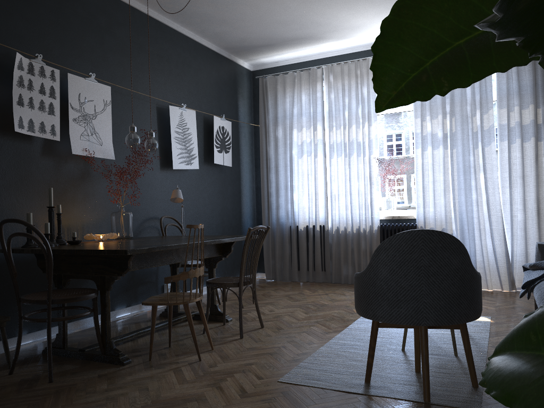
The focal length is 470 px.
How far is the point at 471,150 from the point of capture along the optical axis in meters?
5.26

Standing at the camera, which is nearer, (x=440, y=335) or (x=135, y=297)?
(x=440, y=335)

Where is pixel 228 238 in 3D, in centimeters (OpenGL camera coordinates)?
(-34, -21, -366)

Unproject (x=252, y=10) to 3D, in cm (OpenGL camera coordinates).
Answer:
(-20, 206, -485)

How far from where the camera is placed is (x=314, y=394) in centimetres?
234

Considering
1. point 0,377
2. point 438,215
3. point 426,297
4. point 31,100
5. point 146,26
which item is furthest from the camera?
point 438,215

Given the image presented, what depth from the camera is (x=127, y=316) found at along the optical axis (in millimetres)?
4317

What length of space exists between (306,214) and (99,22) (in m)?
3.30

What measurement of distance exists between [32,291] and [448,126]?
4.52 metres

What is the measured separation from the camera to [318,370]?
268 centimetres

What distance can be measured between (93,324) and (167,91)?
248cm

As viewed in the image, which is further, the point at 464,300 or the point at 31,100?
the point at 31,100

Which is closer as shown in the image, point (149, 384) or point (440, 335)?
point (149, 384)

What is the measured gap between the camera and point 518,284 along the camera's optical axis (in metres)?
5.08

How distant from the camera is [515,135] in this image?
5.05m

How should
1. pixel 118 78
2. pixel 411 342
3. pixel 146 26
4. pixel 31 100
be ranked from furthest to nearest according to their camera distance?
pixel 146 26 → pixel 118 78 → pixel 31 100 → pixel 411 342

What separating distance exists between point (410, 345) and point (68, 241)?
2.45 m

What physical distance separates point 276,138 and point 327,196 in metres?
1.09

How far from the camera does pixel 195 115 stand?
17.3 ft

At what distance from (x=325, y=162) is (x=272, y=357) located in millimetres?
3469

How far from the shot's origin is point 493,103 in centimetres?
552

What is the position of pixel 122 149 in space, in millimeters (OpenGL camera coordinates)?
(-1385, 581, -4379)

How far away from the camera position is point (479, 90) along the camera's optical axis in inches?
204
